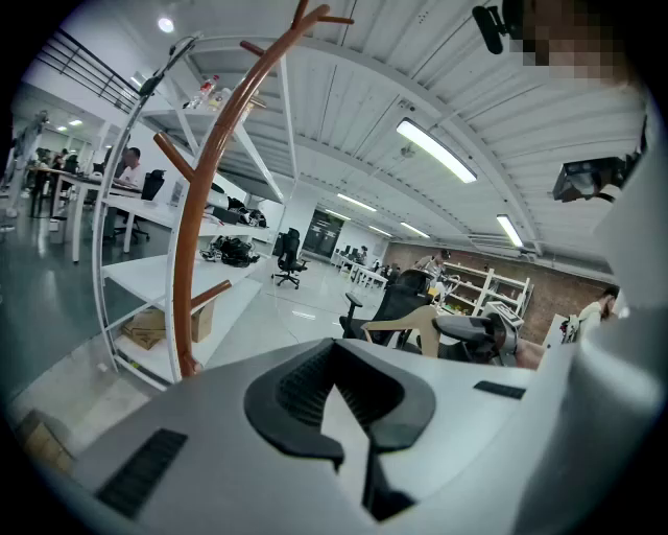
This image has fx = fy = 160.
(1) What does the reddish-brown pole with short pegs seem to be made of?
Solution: It seems to be made of wood.
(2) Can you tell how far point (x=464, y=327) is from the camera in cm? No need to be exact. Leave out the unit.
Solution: 16
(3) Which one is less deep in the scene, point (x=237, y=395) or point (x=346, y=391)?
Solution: point (x=237, y=395)
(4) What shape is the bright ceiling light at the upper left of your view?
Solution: It is round.
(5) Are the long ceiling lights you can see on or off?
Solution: The long ceiling lights are on.
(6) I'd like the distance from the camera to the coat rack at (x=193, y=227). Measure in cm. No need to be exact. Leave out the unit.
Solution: 20
